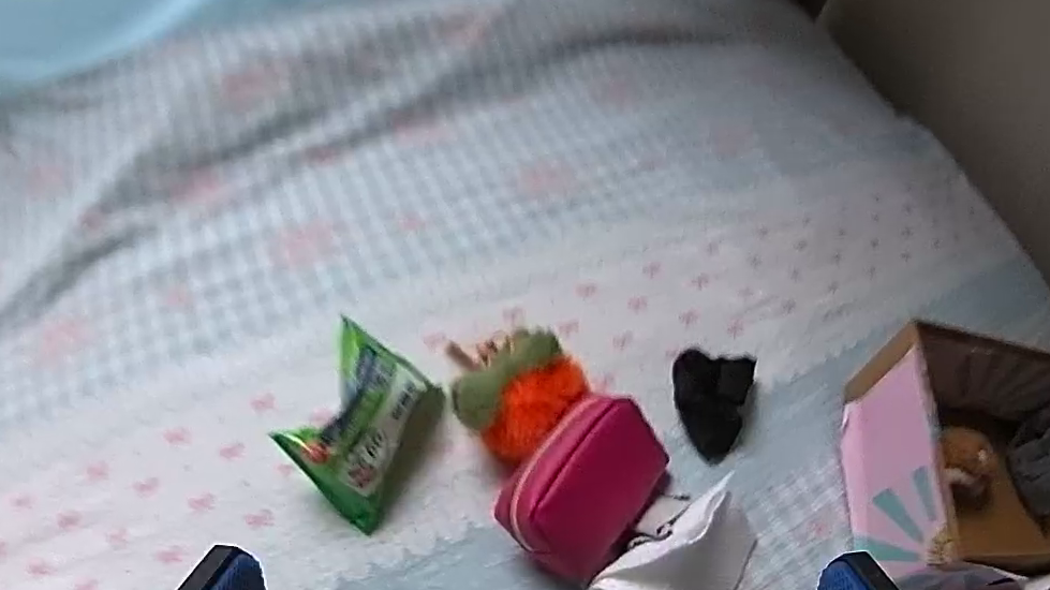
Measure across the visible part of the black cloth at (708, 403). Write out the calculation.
Physical span ≈ 7.1 cm
Edge pixels: (701, 457), (716, 356)
Span in pixels = √((716 - 701)² + (457 - 356)²) = 102 px
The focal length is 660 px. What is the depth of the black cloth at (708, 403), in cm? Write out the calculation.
Distance from the camera = focal length · physical span / span in pixels = 660 · 7.1 / 102 = 45.9 cm
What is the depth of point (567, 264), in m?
0.499
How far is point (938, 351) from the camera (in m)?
0.426
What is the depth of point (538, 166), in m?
0.541
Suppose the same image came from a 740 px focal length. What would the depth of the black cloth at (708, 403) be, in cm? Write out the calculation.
Distance from the camera = focal length · physical span / span in pixels = 740 · 7.1 / 102 = 51.5 cm
